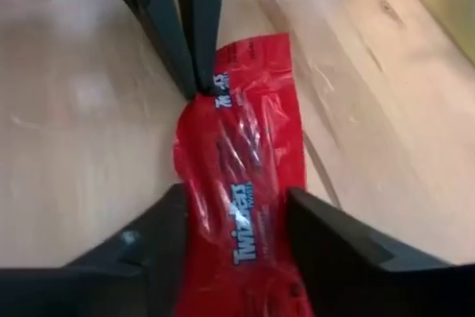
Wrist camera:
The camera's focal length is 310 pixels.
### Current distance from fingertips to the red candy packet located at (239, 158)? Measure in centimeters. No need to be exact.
2

